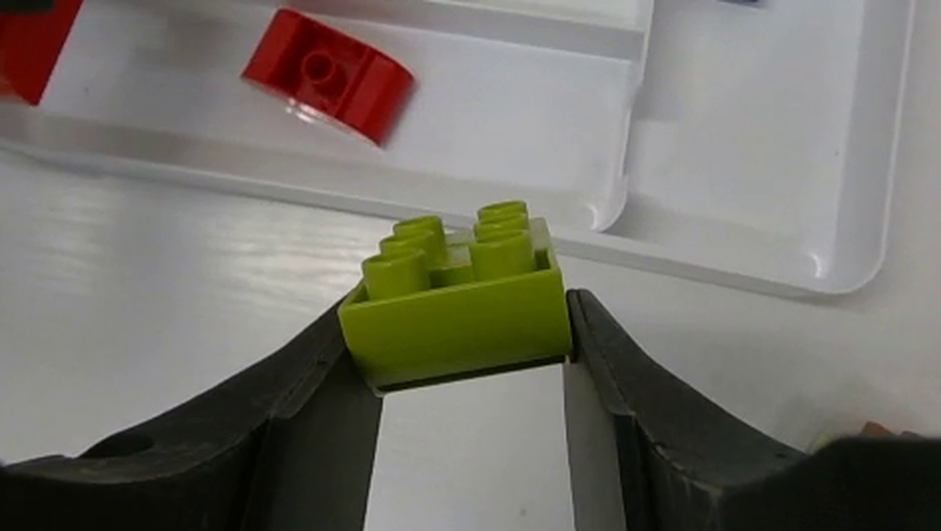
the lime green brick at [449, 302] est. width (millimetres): 33
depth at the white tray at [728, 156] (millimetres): 316
